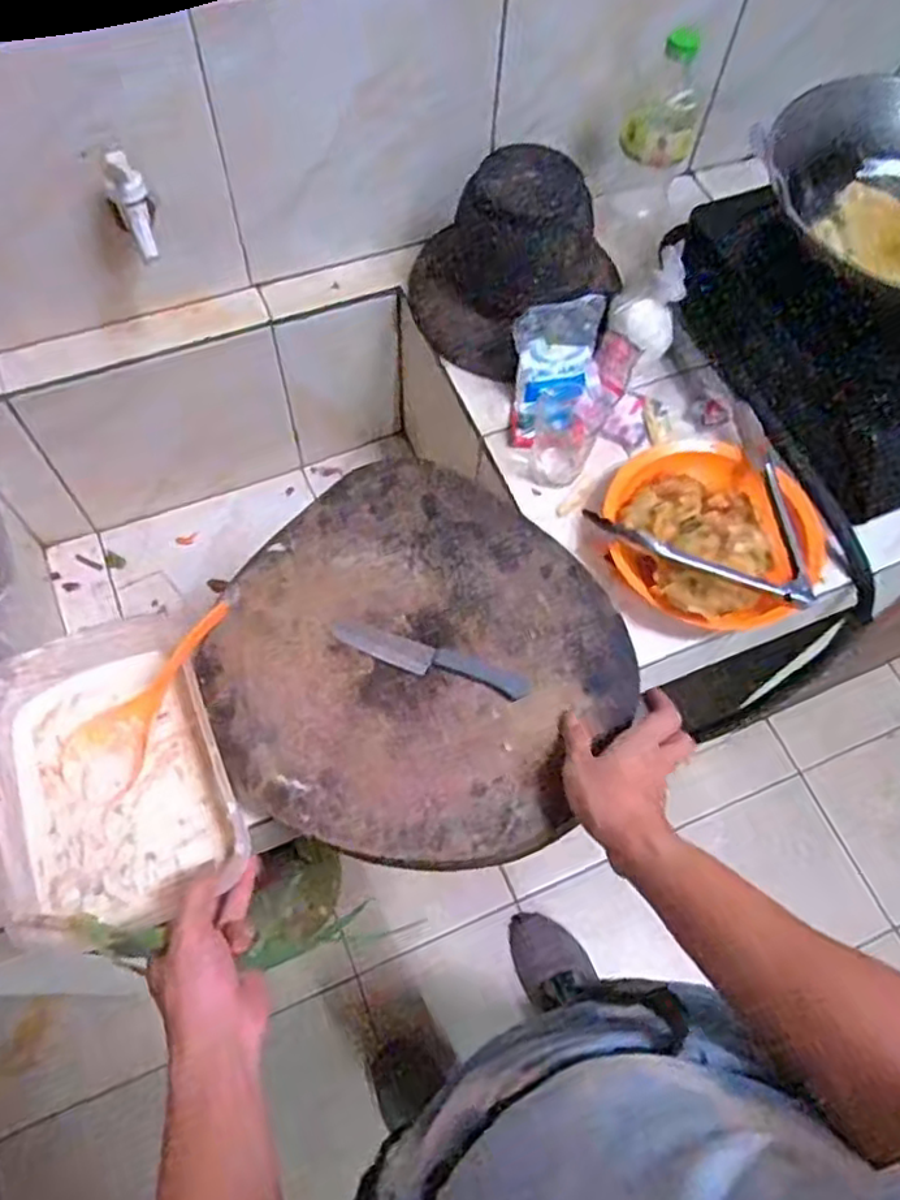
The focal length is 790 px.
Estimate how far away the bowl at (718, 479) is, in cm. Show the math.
Endpoints: (607, 545), (827, 545)
Physical size ≈ 21.2 cm
Size in pixels = 827 − 607 = 220 px
Distance = focal length × physical size / size in pixels = 790 × 21.2 / 220 = 76.1 cm
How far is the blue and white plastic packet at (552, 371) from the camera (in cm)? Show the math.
Endpoints: (559, 303), (526, 449)
Physical size ≈ 15.6 cm
Size in pixels = √((559 − 526)² + (449 − 303)²) = 150 px
Distance = focal length × physical size / size in pixels = 790 × 15.6 / 150 = 82.2 cm
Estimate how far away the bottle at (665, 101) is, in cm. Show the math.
Endpoints: (698, 29), (632, 161)
Physical size ≈ 15.0 cm
Size in pixels = √((698 − 632)² + (161 − 29)²) = 148 px
Distance = focal length × physical size / size in pixels = 790 × 15.0 / 148 = 80.1 cm
